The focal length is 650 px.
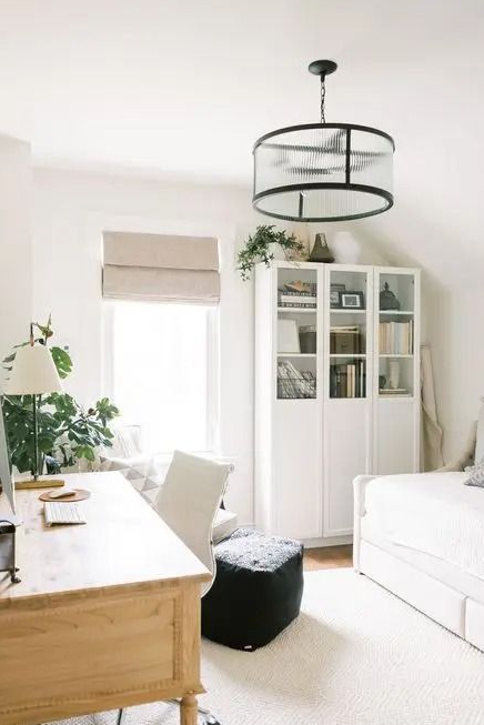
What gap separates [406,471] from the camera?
483 cm

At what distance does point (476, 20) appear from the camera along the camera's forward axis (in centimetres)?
227

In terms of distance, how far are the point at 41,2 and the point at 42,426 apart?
2143 mm

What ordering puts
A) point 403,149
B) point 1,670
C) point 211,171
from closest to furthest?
point 1,670 → point 403,149 → point 211,171

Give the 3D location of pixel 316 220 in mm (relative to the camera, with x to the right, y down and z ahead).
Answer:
(313, -594, 2706)

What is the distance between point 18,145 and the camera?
378cm

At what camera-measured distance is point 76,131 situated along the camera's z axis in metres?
3.60

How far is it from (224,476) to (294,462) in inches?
78.5

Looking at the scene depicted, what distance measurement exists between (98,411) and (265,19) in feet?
7.92

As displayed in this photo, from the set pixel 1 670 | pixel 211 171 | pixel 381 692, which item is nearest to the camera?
pixel 1 670

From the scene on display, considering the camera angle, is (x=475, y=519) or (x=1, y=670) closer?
(x=1, y=670)

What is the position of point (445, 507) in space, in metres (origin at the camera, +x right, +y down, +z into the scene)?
(1.03, 0.73, 3.27)

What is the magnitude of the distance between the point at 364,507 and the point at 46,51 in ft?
9.82

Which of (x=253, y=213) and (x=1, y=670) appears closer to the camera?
(x=1, y=670)

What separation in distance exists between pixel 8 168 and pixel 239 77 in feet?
5.43

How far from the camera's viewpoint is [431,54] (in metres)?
2.54

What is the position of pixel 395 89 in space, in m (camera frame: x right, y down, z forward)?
(0.69, -1.22, 2.89)

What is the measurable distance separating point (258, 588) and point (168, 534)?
106cm

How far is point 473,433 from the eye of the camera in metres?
4.29

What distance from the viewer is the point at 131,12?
2.27 metres

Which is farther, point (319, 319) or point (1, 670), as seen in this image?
point (319, 319)

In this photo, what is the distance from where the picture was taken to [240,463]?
15.7ft

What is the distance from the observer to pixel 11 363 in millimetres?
3795
